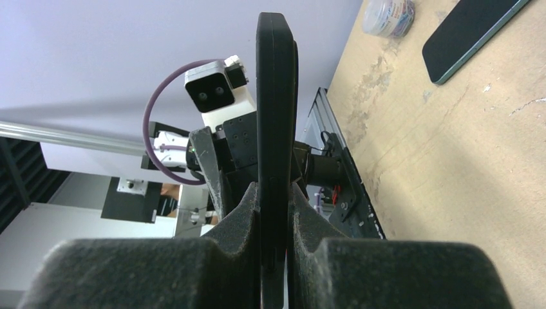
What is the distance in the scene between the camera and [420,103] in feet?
1.195

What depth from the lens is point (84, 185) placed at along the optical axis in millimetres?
3411

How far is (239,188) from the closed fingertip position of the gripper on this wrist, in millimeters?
130

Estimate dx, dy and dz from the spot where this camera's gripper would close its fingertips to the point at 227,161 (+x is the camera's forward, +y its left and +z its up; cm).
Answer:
(12.6, 4.8, 1.3)

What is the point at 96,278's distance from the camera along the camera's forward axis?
0.031 metres

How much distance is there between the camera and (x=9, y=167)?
256.1 cm

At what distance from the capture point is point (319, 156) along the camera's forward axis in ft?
1.784

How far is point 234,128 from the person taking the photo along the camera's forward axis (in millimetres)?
280

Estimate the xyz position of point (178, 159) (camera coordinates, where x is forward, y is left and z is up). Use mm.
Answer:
(492, 177, -1)

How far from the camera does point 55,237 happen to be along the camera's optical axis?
279.6 cm

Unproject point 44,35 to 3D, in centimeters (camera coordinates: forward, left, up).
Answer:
(61.8, 52.2, 27.6)

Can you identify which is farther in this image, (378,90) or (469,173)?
(378,90)

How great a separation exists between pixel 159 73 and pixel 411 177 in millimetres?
626

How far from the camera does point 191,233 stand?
1.399m

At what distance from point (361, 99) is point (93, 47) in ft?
2.024

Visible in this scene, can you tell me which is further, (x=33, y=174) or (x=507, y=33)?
(x=33, y=174)

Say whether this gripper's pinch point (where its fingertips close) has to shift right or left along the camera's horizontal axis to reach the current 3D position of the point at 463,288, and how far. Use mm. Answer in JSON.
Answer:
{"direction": "right", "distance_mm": 22}

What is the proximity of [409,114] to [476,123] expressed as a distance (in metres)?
0.109

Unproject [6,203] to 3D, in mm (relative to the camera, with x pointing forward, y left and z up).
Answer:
(2694, 2645, -428)

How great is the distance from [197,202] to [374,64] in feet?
3.614

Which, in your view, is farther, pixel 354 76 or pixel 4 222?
pixel 4 222

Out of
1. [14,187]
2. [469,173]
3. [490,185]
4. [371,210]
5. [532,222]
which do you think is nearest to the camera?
[532,222]

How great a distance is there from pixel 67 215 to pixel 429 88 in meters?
3.680

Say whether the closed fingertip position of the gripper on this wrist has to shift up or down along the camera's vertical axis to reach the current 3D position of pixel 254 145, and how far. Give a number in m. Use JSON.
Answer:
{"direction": "up", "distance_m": 0.029}

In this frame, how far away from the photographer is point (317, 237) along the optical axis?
77mm

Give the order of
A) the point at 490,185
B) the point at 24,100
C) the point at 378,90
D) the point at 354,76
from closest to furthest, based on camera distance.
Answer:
the point at 490,185 → the point at 378,90 → the point at 354,76 → the point at 24,100

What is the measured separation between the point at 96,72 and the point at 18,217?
10.516ft
